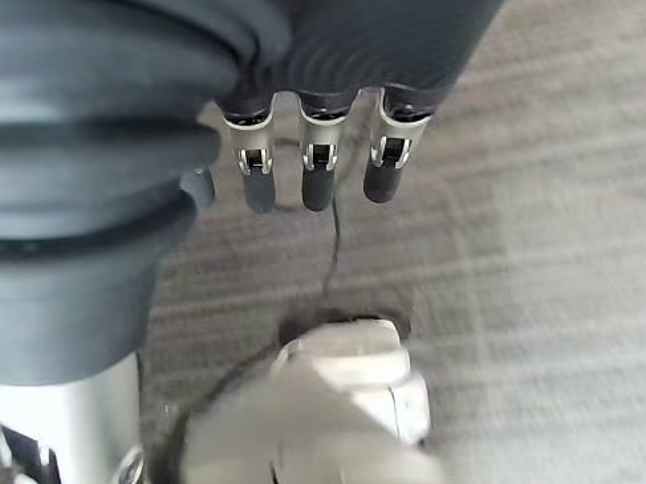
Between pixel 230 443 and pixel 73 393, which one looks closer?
pixel 73 393

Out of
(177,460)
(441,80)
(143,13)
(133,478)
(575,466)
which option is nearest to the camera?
(143,13)

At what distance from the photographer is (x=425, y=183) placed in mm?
694

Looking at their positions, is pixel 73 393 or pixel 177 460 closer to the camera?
pixel 73 393

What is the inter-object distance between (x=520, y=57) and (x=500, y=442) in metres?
0.593

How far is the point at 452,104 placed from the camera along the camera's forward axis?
716 mm

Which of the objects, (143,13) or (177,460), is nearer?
(143,13)

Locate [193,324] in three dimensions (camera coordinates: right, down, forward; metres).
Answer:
(-0.218, 0.138, 0.673)

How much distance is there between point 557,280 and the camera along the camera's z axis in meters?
0.659

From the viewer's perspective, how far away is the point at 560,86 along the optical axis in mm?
712

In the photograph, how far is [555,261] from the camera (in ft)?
2.177

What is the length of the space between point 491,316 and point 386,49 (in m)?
0.625

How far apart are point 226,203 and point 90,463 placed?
666 millimetres

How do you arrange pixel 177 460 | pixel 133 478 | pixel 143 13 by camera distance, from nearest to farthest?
pixel 143 13 → pixel 133 478 → pixel 177 460

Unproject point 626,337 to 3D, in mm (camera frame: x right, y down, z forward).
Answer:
(427, 137, 640)

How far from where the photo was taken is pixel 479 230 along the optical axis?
2.220 ft

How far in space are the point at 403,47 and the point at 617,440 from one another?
72.5cm

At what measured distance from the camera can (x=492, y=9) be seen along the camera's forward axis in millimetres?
96

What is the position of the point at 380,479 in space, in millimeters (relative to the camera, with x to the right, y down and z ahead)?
(23, 96, 167)

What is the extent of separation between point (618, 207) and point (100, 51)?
0.779 m

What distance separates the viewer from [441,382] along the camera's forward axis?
63.9 cm

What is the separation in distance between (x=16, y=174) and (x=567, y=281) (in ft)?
2.397

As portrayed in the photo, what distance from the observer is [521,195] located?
0.684m
